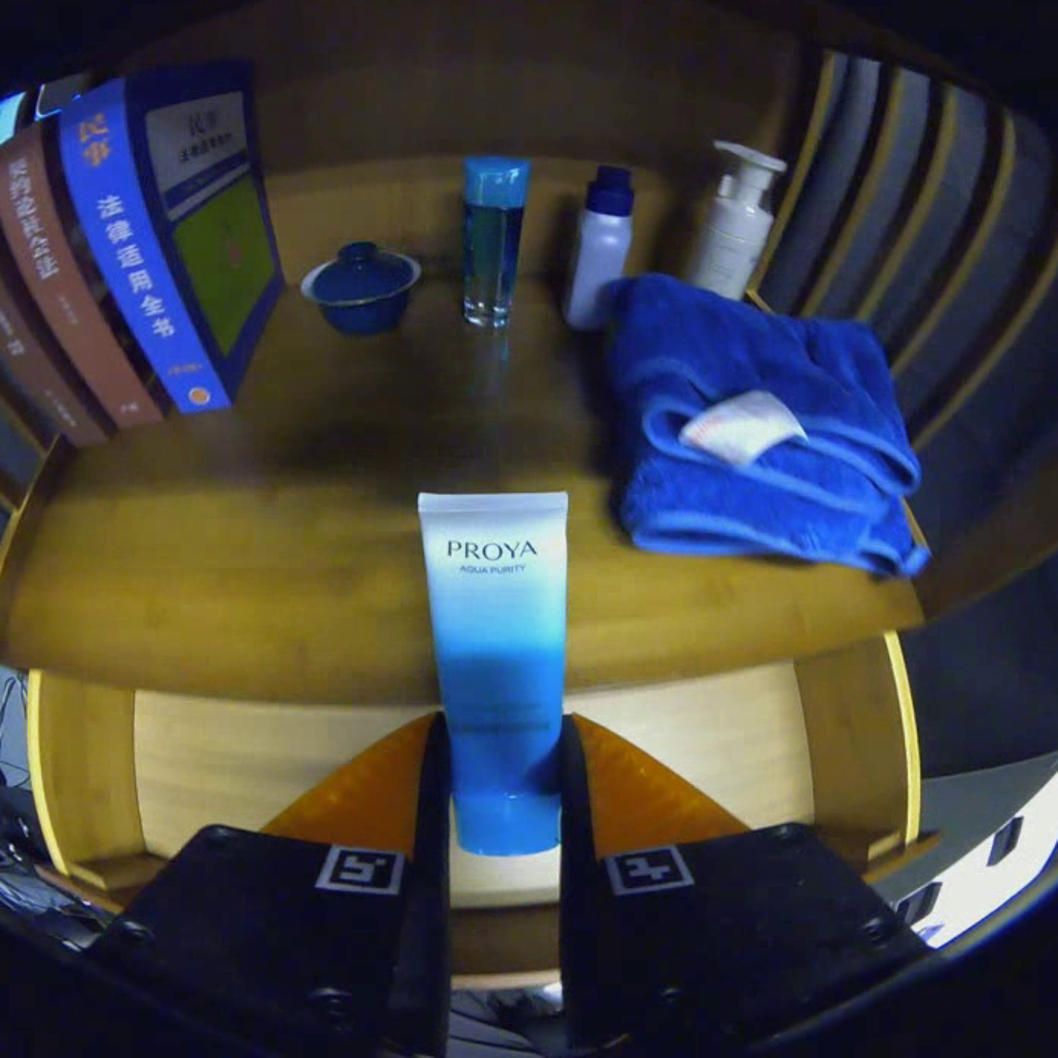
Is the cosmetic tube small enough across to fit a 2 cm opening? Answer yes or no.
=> no
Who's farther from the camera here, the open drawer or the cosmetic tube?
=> open drawer
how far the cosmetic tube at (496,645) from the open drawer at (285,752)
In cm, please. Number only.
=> 24.4
